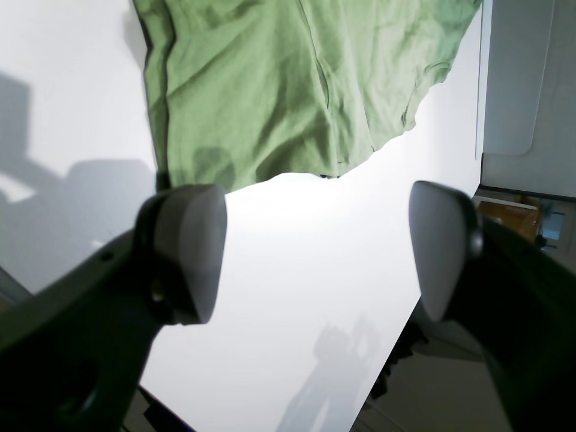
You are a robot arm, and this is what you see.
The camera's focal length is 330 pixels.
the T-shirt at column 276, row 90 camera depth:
9.3 inches
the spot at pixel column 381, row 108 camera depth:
14.4 inches
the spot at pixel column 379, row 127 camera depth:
14.6 inches
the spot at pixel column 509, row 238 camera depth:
2.9 inches
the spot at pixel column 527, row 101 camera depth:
26.7 inches
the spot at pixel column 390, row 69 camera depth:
14.3 inches
